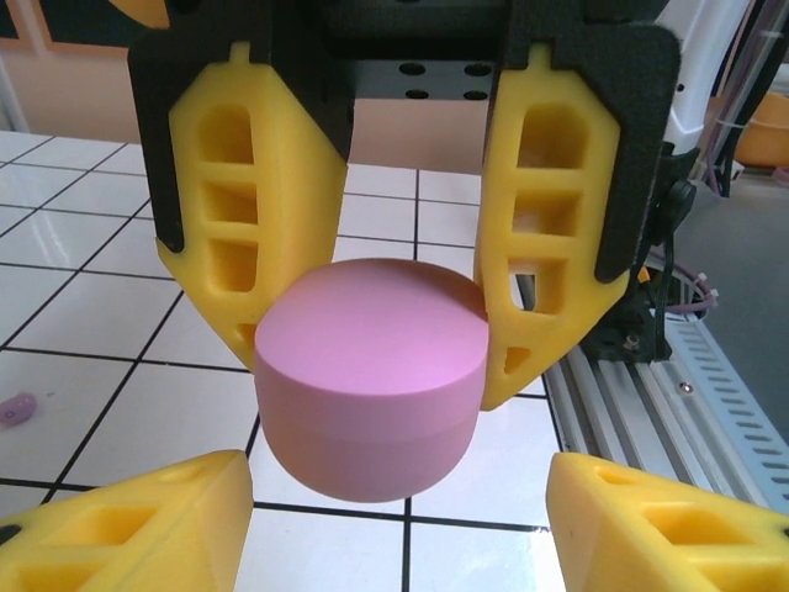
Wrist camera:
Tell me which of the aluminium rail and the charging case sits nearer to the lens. charging case
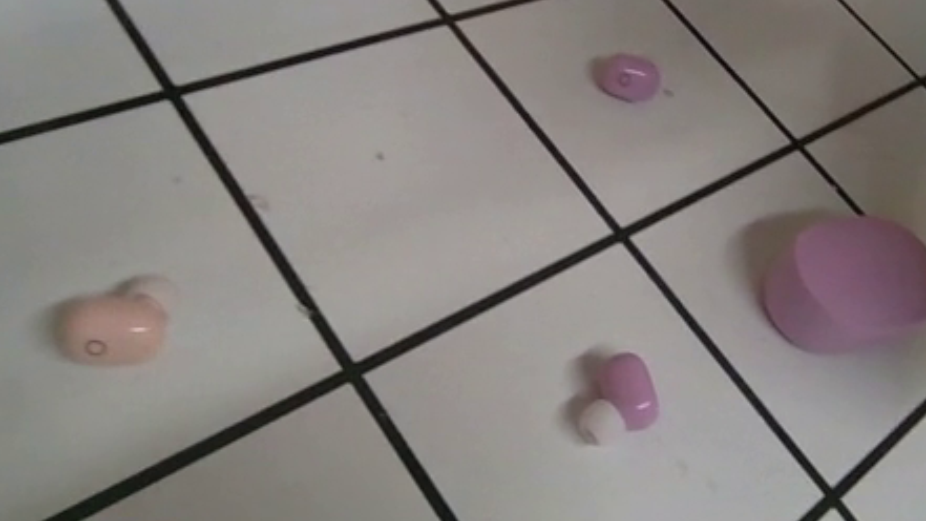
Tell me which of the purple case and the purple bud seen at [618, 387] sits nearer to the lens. purple bud
